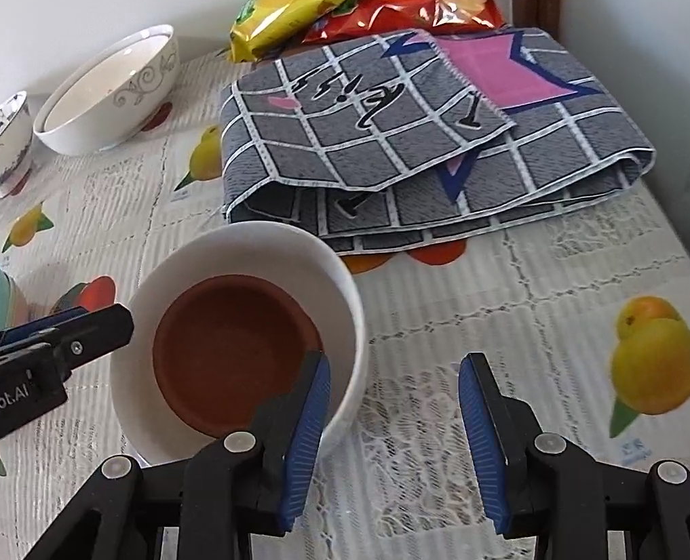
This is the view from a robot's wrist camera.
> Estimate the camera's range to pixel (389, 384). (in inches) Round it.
~8in
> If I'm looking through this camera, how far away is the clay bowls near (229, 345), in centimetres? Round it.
~18cm
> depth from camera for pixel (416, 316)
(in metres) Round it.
~0.21m
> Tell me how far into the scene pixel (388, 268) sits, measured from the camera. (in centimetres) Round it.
~23cm
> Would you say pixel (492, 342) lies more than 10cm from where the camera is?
yes
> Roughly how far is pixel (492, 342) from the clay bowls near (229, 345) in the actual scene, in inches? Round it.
~5in
